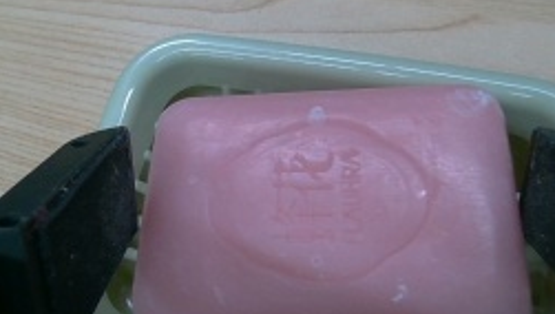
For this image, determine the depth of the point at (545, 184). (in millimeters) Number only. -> 83
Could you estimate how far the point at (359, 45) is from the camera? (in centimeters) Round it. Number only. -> 16
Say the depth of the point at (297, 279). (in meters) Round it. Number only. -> 0.09
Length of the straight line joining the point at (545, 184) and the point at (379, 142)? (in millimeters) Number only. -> 31
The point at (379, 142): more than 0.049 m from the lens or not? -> Yes
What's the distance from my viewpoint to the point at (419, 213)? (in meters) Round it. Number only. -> 0.09
